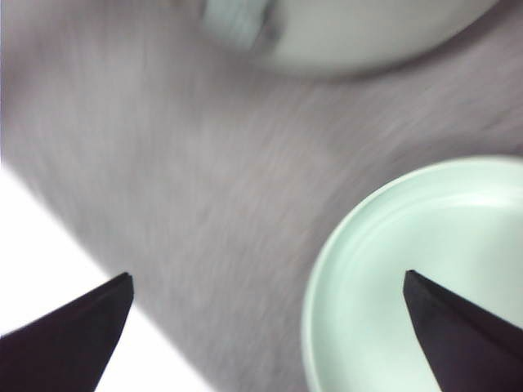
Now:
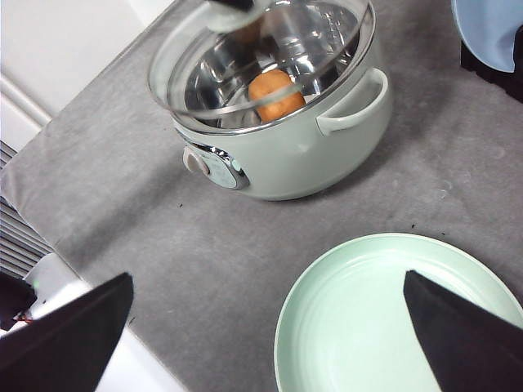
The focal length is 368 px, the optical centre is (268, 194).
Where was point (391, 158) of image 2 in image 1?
[500, 23]
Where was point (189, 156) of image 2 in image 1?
out of view
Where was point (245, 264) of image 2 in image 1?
[254, 172]
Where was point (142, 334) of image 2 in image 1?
[104, 256]
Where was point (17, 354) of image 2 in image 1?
on the gripper
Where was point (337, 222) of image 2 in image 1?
[404, 122]
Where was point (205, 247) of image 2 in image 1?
[191, 138]
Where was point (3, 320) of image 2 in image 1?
out of view
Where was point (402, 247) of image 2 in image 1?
[517, 179]
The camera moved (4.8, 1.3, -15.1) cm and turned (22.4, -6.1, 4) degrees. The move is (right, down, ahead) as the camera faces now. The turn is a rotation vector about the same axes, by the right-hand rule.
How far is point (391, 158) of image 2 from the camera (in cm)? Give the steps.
In image 1: (500, 23)
Lens distortion: small
With the camera's turn undone = (500, 23) rotated by (-22.4, 6.1, -4) degrees = (523, 156)
Shift in x = 523 − 391 = 132 px
Pixels from centre = 523 − 268 = 255 px
Depth = (focal length × move right − pixels from centre × move ahead) / shift = (368 × 4.8 − 255 × (-15.1)) / 132 = (1766.4 − (-3850.5)) / 132 = 5616.9 / 132 = 42.6 cm
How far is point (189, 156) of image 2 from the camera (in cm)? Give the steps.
In image 1: out of view, so can't triangulate
Depth ≈ 40.4 cm
